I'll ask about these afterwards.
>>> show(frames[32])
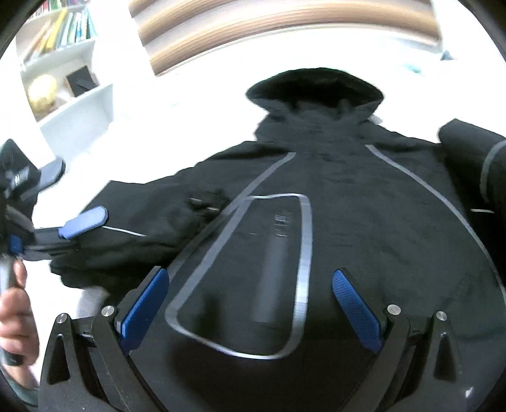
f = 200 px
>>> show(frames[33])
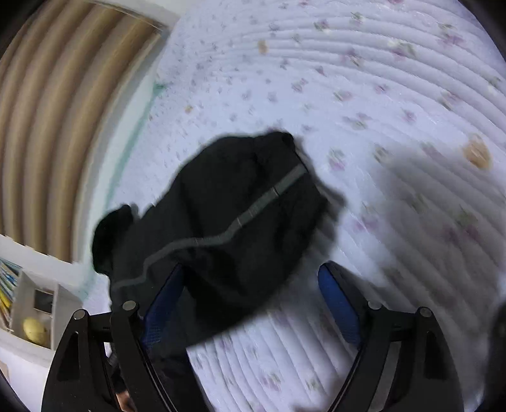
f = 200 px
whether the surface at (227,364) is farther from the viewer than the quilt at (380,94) Yes
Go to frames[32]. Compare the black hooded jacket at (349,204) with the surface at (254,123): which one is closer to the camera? The black hooded jacket at (349,204)
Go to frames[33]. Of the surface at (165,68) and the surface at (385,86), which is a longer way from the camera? The surface at (165,68)
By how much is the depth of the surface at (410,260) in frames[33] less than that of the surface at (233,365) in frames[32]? 0.036 metres
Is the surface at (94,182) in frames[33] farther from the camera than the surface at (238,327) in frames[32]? Yes
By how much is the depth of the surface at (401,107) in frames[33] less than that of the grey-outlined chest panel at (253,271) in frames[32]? 0.081 metres
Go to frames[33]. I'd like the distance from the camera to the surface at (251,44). 0.194 metres
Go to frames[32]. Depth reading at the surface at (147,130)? 0.675 metres
